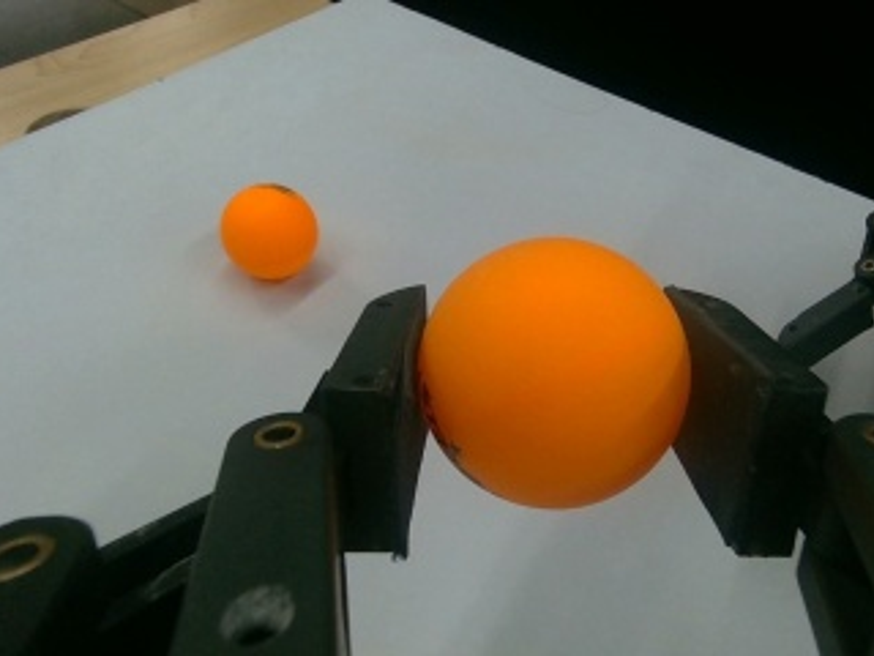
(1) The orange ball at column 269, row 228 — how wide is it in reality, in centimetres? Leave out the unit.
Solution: 3.9
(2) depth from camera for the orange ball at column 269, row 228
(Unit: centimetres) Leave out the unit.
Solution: 24.1
